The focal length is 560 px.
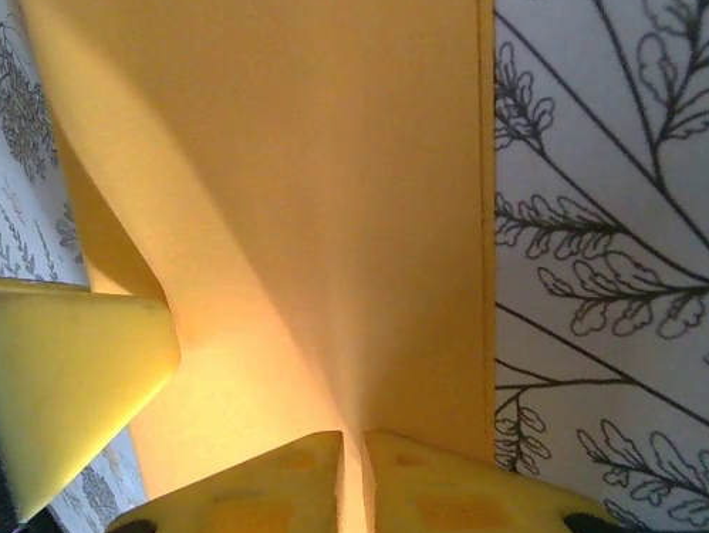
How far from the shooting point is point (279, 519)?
7.1 cm

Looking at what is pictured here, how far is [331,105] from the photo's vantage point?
0.071 metres

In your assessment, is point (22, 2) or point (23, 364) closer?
point (23, 364)

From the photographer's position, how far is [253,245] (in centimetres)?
9.4

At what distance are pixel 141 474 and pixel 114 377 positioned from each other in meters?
0.107

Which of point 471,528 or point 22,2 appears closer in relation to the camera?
point 471,528

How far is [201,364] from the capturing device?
0.405ft

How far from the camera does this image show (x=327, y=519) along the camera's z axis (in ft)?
0.211

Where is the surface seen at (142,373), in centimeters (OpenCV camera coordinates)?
(-4.0, 2.0, 10.6)

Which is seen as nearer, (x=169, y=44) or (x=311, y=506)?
(x=311, y=506)

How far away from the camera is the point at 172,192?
10.6 cm

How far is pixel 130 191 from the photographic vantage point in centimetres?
11.8

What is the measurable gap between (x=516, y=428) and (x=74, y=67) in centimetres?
11.4

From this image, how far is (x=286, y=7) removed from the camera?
7.0 cm

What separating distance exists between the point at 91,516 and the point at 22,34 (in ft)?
0.796

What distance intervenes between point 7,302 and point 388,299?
2.26 inches

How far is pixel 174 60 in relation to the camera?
9.1cm

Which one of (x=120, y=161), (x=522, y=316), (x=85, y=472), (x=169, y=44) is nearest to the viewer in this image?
(x=522, y=316)

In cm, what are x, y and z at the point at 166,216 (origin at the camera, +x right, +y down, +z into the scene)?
(-3.8, -1.0, 11.1)

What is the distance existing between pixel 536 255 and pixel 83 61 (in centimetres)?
10.2

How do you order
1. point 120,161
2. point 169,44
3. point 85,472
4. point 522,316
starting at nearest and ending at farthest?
point 522,316 → point 169,44 → point 120,161 → point 85,472

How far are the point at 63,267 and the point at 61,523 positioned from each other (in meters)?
0.254

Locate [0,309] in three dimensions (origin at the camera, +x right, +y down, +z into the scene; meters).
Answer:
(-0.053, 0.006, 0.082)
